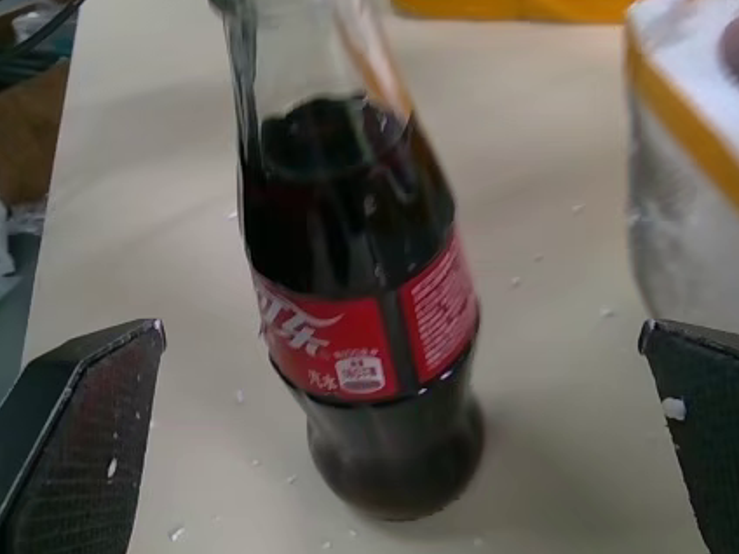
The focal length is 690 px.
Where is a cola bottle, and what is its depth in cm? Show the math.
Pixel: (366, 300)
Edges: (240, 222), (441, 176)
Size in the image = sqrt((441 - 240)**2 + (222 - 176)**2) = 206 px
Real size ~ 4.4 cm
Depth = focal length * real size / size in the image = 690 * 4.4 / 206 = 14.7 cm
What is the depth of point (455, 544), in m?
0.207
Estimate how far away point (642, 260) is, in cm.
22.6
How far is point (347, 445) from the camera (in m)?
0.184
